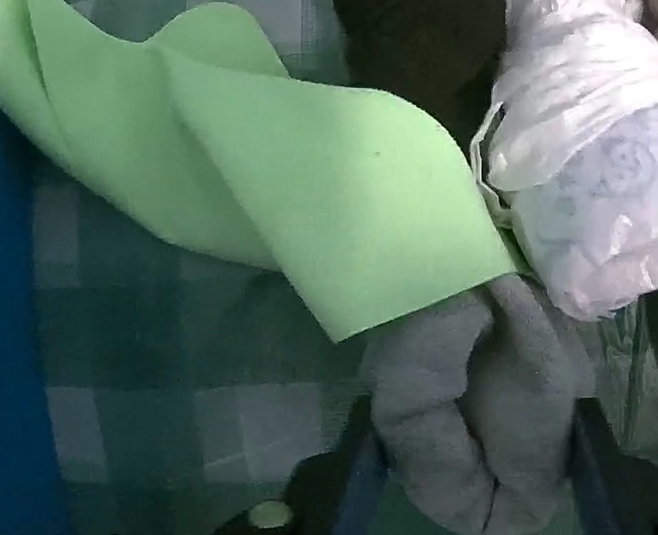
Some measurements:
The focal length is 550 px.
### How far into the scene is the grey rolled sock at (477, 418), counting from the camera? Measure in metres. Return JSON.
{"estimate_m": 0.11}

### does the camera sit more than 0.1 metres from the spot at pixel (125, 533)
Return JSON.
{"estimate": true}

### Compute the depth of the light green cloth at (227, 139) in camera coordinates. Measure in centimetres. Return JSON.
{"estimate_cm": 12}

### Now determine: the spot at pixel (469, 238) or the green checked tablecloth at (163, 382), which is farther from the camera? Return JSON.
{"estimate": "green checked tablecloth at (163, 382)"}

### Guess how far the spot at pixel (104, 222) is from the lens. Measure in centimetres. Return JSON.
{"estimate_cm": 15}

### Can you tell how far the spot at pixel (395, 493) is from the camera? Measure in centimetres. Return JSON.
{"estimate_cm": 14}

